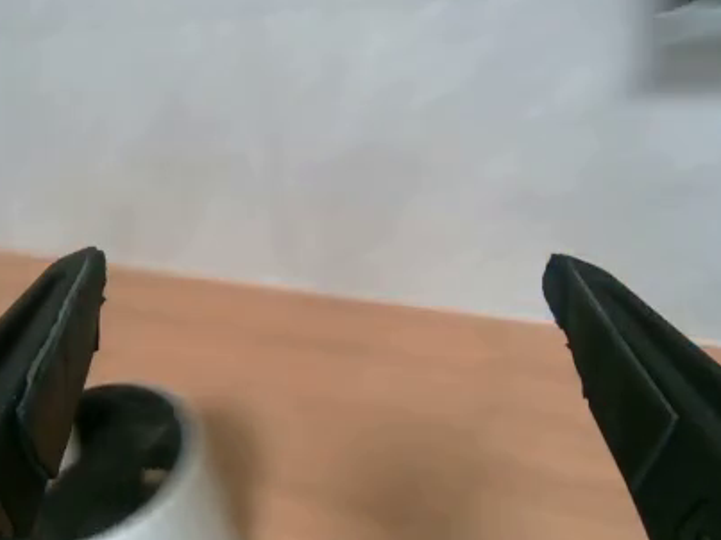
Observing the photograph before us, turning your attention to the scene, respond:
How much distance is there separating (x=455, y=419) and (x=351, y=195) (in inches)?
12.66

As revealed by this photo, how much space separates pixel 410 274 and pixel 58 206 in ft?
2.076

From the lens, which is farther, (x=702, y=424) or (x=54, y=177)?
(x=54, y=177)

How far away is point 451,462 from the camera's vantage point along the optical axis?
2.050 ft

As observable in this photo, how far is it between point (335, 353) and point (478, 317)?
0.209 meters

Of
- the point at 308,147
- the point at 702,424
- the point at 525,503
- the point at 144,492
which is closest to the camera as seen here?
the point at 702,424

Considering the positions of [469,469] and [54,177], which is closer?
[469,469]

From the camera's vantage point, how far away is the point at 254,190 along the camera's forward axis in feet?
2.767

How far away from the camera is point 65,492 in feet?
1.167

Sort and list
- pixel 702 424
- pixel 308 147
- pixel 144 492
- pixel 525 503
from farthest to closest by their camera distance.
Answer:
pixel 308 147
pixel 525 503
pixel 144 492
pixel 702 424

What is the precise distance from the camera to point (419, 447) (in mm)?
642

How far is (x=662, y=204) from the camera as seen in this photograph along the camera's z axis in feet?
2.310

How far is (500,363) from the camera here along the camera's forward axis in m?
0.753

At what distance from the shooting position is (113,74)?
80.8 centimetres

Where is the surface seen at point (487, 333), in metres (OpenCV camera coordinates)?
(0.165, 0.085, 0.805)

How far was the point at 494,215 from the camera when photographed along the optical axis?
764 mm

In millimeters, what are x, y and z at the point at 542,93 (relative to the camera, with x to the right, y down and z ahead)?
(197, -193, 675)

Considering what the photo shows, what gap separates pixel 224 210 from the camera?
880mm

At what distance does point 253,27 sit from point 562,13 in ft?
1.153

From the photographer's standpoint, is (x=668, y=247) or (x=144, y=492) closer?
(x=144, y=492)

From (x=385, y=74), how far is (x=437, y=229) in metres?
0.212

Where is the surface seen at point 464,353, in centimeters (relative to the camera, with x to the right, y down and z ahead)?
(13.0, 10.7, 77.4)
